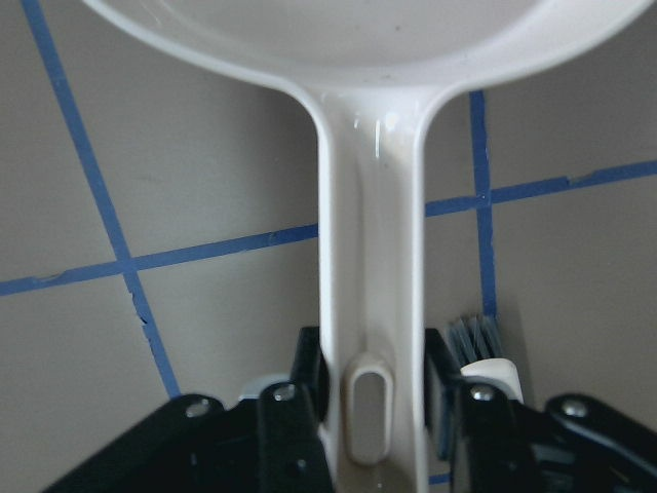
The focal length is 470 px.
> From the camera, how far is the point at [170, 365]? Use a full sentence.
Seen from the camera, the point at [170, 365] lies at a depth of 32.9 centimeters.
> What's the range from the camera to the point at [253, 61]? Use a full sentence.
The point at [253, 61] appears at a camera distance of 17.7 centimeters.
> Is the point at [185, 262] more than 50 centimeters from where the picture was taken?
no
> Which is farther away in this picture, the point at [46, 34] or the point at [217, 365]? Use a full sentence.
Given the point at [46, 34] and the point at [217, 365], the farther one from the lens is the point at [217, 365].
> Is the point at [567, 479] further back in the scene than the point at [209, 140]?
no
